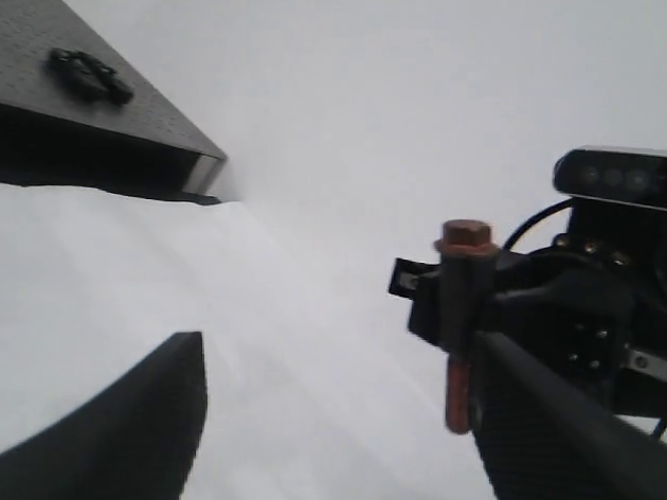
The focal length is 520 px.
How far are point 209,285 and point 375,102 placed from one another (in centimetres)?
36.1

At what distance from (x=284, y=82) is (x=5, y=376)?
0.607 metres

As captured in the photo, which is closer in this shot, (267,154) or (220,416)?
(220,416)

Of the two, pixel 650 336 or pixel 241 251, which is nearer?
pixel 650 336

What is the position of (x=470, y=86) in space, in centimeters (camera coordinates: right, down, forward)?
(18.2, -21.8, 69.0)

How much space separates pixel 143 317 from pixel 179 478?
39.7cm

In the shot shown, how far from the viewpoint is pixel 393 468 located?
1.779ft

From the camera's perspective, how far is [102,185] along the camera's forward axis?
64.8cm

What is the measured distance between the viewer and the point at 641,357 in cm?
18.8

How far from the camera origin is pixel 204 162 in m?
0.837

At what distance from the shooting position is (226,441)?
418 millimetres

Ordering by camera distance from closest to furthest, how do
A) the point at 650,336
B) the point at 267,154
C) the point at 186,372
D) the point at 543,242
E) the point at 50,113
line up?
the point at 186,372 → the point at 650,336 → the point at 50,113 → the point at 543,242 → the point at 267,154

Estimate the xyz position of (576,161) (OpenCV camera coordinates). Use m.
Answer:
(0.111, -0.041, 0.240)

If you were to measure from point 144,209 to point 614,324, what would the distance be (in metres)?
0.573

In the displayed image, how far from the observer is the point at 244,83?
2.808ft

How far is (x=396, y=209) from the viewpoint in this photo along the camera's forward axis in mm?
747

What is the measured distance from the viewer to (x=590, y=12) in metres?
0.622
